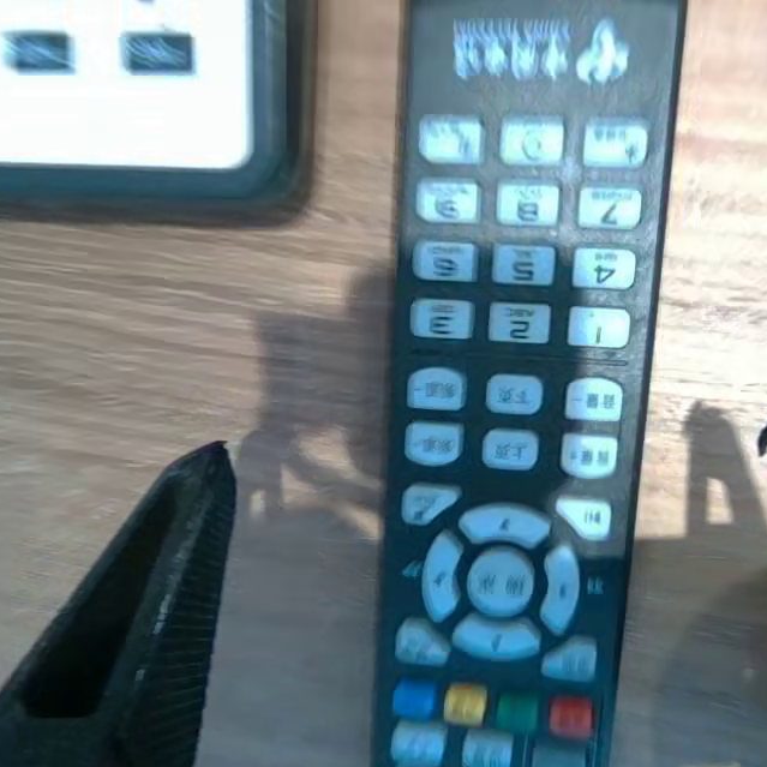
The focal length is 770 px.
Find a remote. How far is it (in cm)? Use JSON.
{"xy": [541, 75], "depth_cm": 14.4}
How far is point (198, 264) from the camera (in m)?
0.17
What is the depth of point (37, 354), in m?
0.18
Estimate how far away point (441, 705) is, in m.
0.16
